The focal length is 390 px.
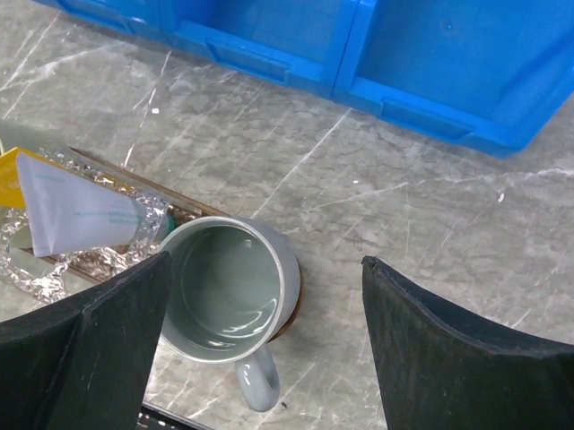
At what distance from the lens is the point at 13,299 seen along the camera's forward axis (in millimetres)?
361

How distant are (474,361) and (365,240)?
29.2cm

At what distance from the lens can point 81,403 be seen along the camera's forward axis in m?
0.083

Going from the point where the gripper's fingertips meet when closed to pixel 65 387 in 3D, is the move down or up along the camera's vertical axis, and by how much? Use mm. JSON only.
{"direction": "down", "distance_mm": 17}

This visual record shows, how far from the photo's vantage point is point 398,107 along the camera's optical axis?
0.308m

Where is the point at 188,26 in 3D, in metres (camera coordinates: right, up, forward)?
(-0.081, 0.156, 0.318)

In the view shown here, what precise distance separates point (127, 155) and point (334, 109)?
20.2 centimetres

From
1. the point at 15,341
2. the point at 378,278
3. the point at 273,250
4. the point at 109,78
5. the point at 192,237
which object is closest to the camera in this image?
the point at 15,341

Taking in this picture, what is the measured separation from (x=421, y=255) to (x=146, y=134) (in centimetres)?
27.9

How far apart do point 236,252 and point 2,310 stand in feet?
0.788

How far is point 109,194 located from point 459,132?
260 mm

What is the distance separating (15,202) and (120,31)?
0.789ft

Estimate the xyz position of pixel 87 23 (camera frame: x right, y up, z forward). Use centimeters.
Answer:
(-20.1, 19.3, 38.3)

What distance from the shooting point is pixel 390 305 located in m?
0.107

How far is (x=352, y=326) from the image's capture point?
1.129 feet

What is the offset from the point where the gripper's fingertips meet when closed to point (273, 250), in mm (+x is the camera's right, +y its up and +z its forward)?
(0, -4, 93)

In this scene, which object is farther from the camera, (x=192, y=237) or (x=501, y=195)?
(x=501, y=195)

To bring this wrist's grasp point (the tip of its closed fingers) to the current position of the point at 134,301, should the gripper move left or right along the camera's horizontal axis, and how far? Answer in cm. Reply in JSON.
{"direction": "left", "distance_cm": 3.5}

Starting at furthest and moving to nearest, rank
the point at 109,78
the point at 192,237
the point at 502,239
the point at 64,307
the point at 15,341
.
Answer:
the point at 109,78 → the point at 502,239 → the point at 192,237 → the point at 64,307 → the point at 15,341

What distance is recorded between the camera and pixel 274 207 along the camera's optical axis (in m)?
0.357

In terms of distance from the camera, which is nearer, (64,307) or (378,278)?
(64,307)

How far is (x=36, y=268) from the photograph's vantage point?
25.4 centimetres

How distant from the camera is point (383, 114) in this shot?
0.324 m

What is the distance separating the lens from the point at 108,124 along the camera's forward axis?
0.373 metres

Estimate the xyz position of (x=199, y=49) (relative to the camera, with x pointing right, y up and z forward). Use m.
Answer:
(-0.076, 0.143, 0.334)

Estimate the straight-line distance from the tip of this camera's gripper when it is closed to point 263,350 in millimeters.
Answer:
131
